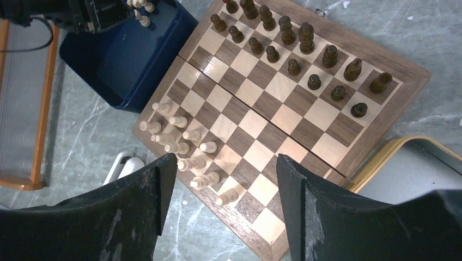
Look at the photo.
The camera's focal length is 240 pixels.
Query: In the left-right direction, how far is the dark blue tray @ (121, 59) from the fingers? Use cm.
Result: 20.3 cm to the left
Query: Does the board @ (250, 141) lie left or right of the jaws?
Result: right
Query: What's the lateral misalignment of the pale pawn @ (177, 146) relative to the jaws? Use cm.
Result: 7.2 cm to the left
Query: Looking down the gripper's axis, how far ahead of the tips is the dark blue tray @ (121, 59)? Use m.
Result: 0.290 m
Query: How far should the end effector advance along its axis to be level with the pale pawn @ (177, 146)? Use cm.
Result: 10.3 cm
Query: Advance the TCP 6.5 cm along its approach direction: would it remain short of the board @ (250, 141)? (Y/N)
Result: Y
